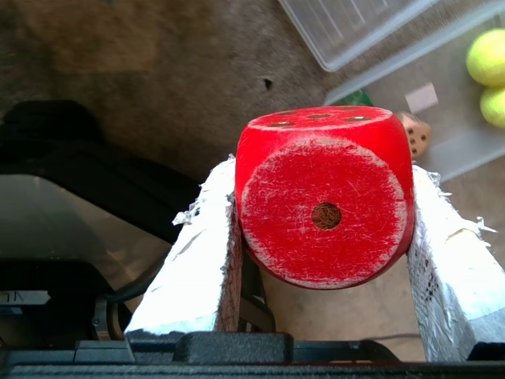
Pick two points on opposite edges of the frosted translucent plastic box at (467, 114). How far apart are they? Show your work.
Actual size: about 18.6 cm
Edges: (425, 38), (493, 159)
Apparent size = sqrt((493 - 425)^2 + (159 - 38)^2) = 139 px
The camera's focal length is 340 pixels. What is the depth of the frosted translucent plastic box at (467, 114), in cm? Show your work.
Distance from the camera = focal length * actual size / apparent size = 340 * 18.6 / 139 = 45.5 cm
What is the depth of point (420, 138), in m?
0.47
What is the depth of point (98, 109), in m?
0.50
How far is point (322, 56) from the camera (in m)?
0.46
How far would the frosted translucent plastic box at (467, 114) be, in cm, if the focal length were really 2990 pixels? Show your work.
Distance from the camera = focal length * actual size / apparent size = 2990 * 18.6 / 139 = 400.1 cm
